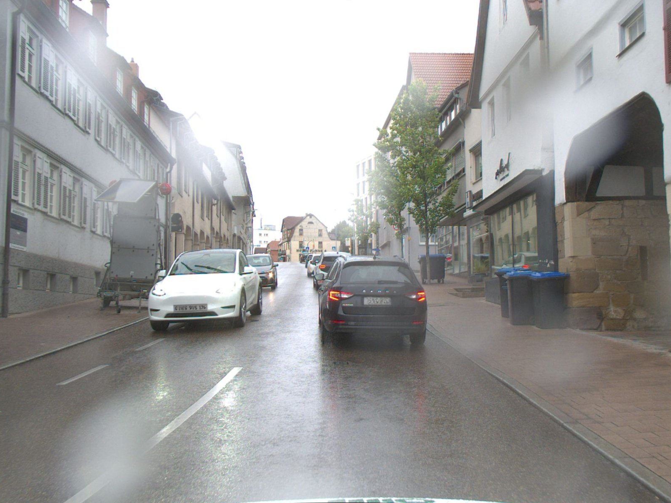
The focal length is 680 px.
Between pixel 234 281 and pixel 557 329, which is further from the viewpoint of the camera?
pixel 234 281

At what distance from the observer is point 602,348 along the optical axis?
10.2 m

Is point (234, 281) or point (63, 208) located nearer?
point (234, 281)

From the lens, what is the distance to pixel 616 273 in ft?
43.4

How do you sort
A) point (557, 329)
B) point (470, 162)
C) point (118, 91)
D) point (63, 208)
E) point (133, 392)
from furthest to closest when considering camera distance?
point (470, 162), point (118, 91), point (63, 208), point (557, 329), point (133, 392)

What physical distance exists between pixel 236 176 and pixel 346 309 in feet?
214

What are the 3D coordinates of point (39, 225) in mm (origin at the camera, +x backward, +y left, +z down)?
(-17700, 7685, -654)

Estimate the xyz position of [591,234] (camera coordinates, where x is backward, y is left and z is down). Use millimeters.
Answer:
(-12960, -4934, -305)

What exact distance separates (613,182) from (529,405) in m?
8.49

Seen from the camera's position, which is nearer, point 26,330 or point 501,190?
point 26,330

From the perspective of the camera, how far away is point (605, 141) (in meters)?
13.4

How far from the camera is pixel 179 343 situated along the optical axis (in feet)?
39.3

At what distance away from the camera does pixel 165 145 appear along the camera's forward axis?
3801 centimetres

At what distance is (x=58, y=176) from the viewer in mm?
19420

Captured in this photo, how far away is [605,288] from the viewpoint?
43.4 ft

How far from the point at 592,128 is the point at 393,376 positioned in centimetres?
574

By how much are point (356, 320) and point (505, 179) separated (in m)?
8.76

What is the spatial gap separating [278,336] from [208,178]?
44.9 metres

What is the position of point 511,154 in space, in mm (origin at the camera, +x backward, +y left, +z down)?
(-16961, -4424, -2316)

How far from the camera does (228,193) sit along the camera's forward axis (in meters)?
74.0

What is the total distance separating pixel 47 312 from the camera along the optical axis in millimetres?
17079

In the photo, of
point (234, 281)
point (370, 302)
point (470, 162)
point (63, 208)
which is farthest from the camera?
point (470, 162)

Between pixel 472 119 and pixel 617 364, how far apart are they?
2257 cm
